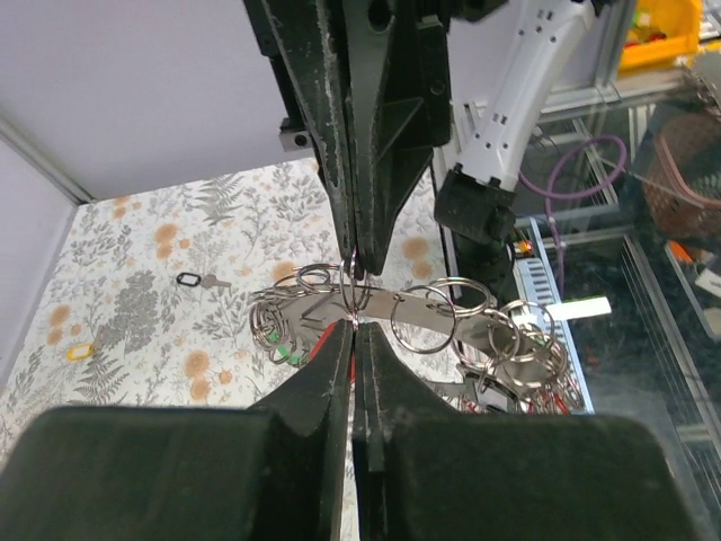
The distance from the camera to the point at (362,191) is 5 inches.
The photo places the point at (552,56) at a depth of 17 inches.
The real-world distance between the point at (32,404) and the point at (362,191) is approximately 30 inches.
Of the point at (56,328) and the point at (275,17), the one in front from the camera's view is the point at (275,17).
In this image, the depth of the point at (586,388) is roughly 19 inches.
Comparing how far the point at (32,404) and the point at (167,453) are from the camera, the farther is the point at (32,404).
